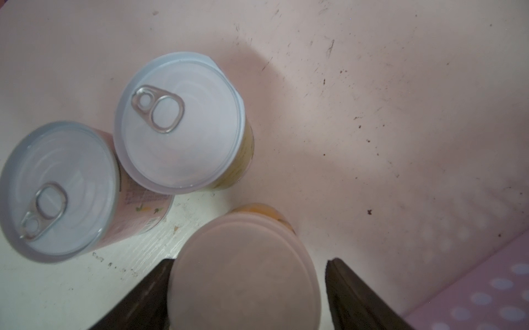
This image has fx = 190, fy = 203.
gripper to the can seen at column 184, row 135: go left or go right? Left
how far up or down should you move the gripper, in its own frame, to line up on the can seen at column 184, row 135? Up: 0.054 m
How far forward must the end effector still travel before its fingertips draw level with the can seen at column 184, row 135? 0.038 m
